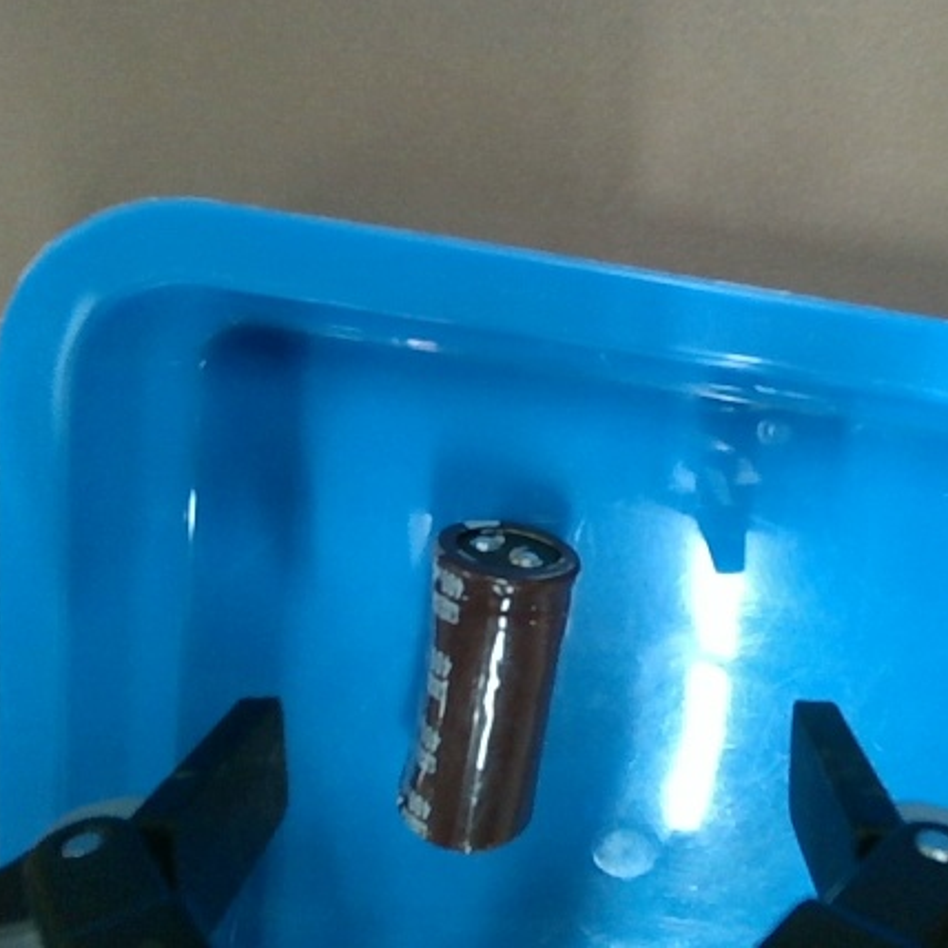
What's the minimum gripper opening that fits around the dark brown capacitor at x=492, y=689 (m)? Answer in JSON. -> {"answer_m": 0.025}
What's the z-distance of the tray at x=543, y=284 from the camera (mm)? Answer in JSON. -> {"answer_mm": 145}
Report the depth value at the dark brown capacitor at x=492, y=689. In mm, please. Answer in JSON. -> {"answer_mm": 165}
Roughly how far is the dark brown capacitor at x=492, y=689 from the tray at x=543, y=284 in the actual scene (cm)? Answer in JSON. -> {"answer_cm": 7.8}
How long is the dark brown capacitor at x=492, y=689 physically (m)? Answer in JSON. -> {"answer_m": 0.067}
